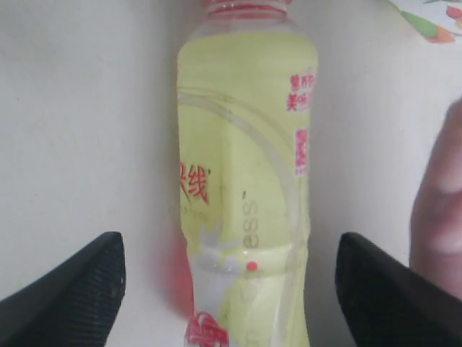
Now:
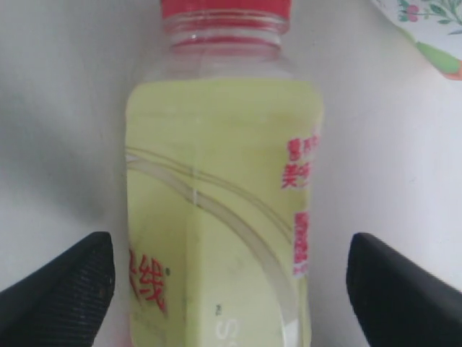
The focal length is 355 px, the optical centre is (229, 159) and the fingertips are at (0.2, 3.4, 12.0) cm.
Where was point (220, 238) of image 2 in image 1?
[245, 144]
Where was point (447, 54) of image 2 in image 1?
[425, 20]
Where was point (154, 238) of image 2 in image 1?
[199, 150]
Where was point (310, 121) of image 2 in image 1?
[306, 63]
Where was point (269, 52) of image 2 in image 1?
[278, 16]
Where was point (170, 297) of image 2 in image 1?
[211, 189]
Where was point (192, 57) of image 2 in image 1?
[223, 21]
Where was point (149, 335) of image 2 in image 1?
[195, 220]
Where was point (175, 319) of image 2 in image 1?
[215, 204]
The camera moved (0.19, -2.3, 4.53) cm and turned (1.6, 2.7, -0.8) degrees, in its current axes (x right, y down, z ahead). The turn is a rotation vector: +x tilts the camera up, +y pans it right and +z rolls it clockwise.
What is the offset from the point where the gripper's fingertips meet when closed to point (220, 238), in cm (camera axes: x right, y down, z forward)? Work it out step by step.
Match in image 1: (245, 144)
Lens distortion: small
With the camera's turn undone = (245, 144) rotated by (-1.6, -2.7, 0.8) degrees = (228, 154)
Disparity in y = 154 - 238 = -84 px
Pixels from centre = 154 - 159 = -5 px
Depth = (focal length · move down - pixels from centre · move ahead) / disparity = (355 · (-2.3) - (-5) · 4.53) / (-84) = (-816.5 - (-22.65)) / (-84) = -793.85 / (-84) = 9.5 cm
Right of the camera = (x - centre x) · depth / focal length = (220 - 229) · 9.5 / 355 = -0.2 cm
Down from the camera = (y - centre y) · depth / focal length = (238 - 159) · 9.5 / 355 = 2.1 cm
From the fingertips = (right, down, depth) - fingertips = (-0.2, 2.1, 9.5) - (0.2, 3.4, 12.0) = (-0.4, -1.3, -2.5) cm
Between the fingers? no
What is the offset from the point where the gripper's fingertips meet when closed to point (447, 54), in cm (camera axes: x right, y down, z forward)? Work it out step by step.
Match in image 1: (425, 20)
Lens distortion: small
With the camera's turn undone = (425, 20) rotated by (-1.6, -2.7, 0.8) degrees = (404, 37)
Disparity in x = 404 - 447 = -43 px
Pixels from centre = 404 - 229 = 175 px
Depth = (focal length · move right - pixels from centre · move ahead) / disparity = (355 · 0.19 - 175 · 4.53) / (-43) = (67.45 - 792.75) / (-43) = -725.3 / (-43) = 16.9 cm
Right of the camera = (x - centre x) · depth / focal length = (447 - 229) · 16.9 / 355 = 10.4 cm
Down from the camera = (y - centre y) · depth / focal length = (54 - 159) · 16.9 / 355 = -5.0 cm
From the fingertips = (right, down, depth) - fingertips = (10.4, -5.0, 16.9) - (0.2, 3.4, 12.0) = (10.2, -8.4, 4.9) cm
Between the fingers? no
